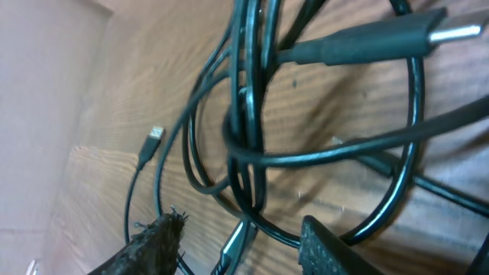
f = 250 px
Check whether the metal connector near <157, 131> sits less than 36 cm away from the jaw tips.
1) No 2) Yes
2) Yes
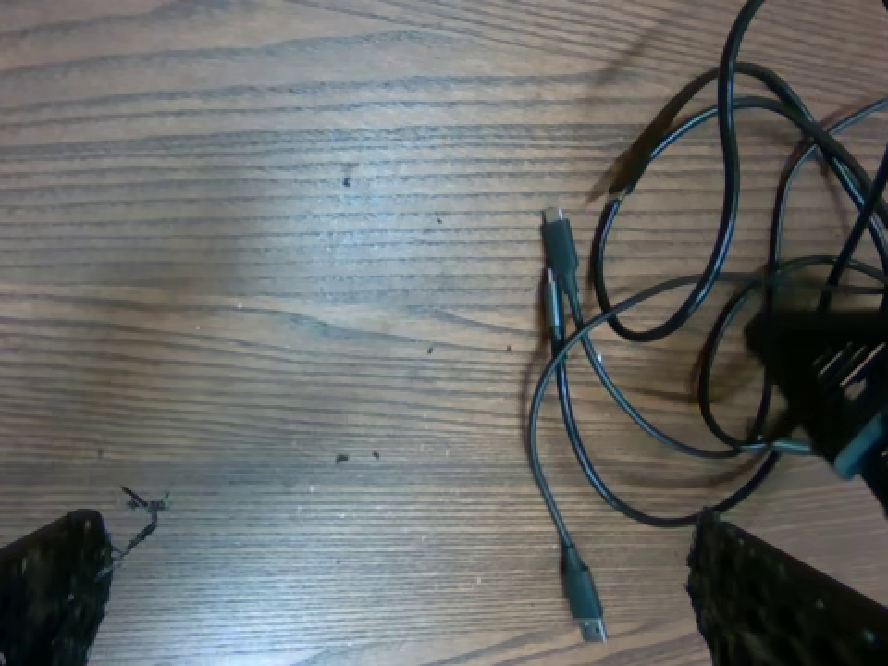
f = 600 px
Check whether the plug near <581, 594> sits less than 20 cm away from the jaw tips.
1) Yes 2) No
2) No
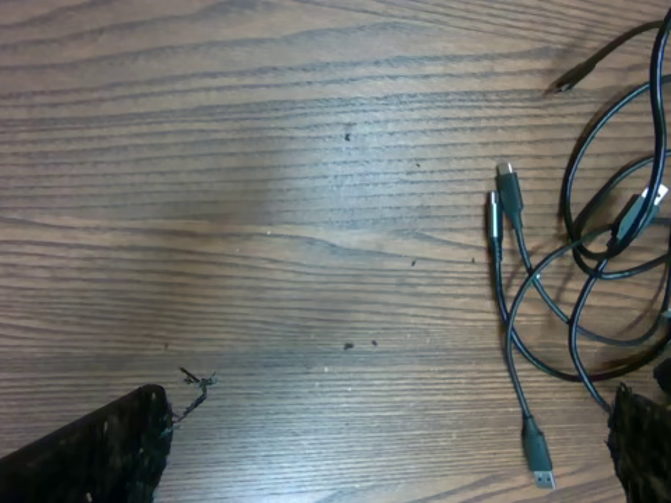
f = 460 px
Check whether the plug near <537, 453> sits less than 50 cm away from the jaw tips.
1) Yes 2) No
1) Yes
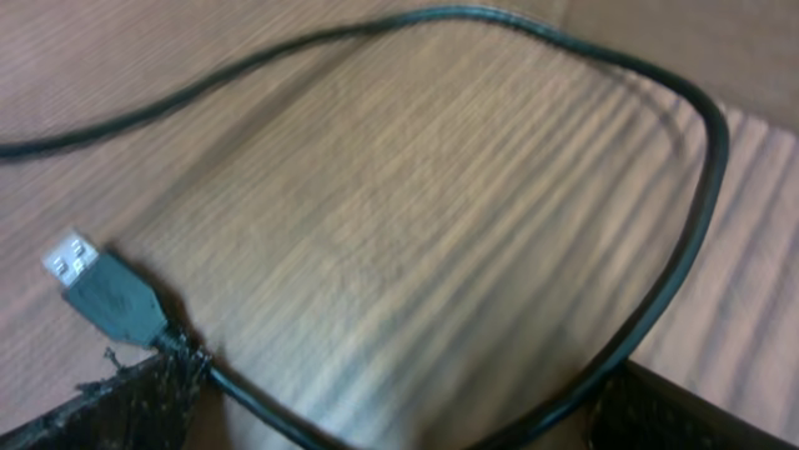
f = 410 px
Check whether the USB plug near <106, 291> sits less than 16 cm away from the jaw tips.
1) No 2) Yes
2) Yes
